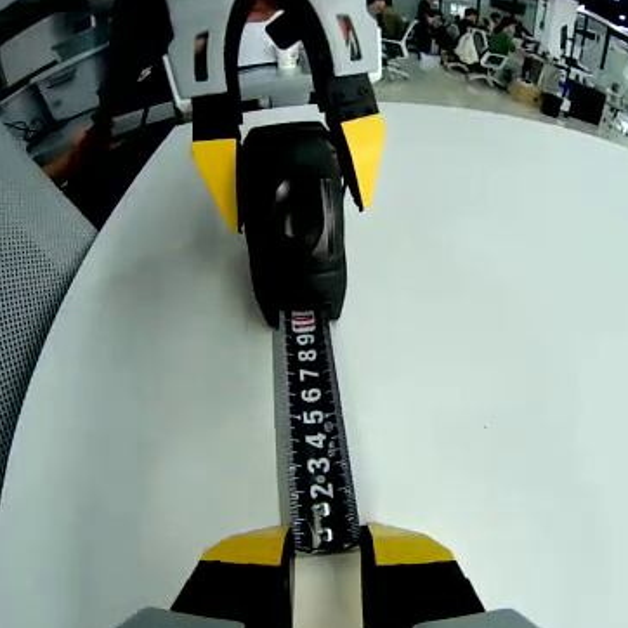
Question: How wide must the gripper open to fit around the tape measure? (in mm) A rough figure will do. Digits only.
Answer: 22

Question: Give me the range from the camera to the tape measure. (in mm) A rough figure will do. Digits only.
Answer: 116

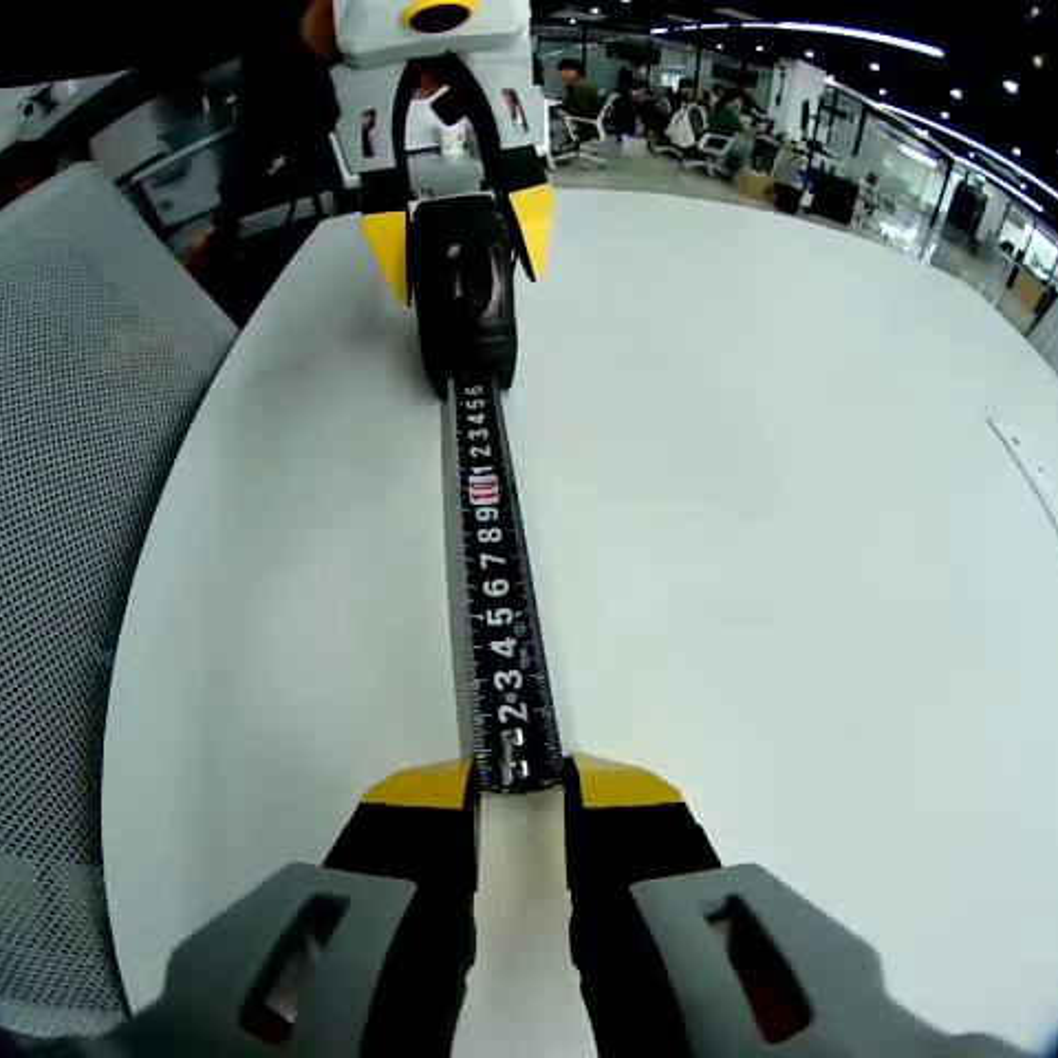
Question: Give me the range from the camera to the tape measure. (in mm) A rough figure will do. Digits only.
Answer: 118

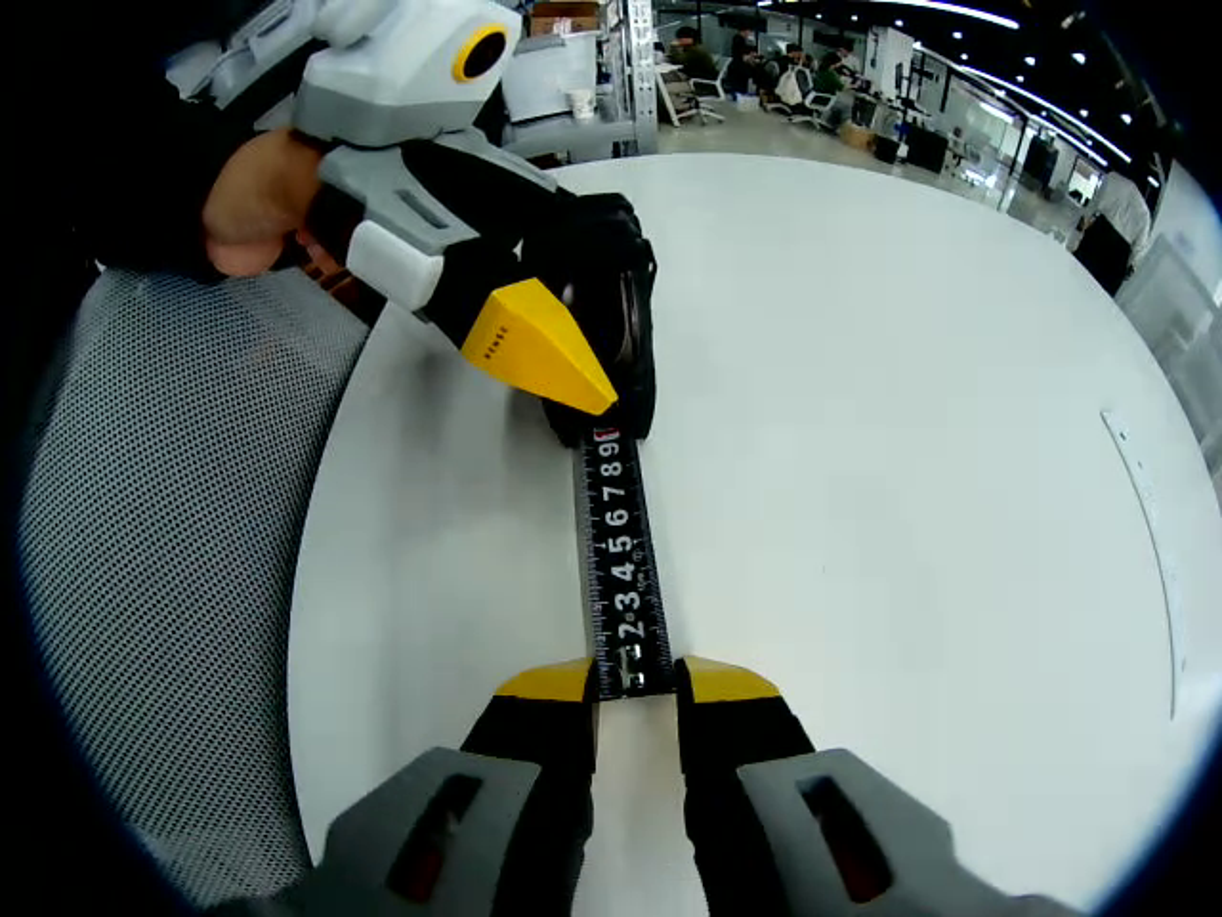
Question: Give me the range from the camera to the tape measure. (in mm) A rough figure will do. Digits only.
Answer: 117

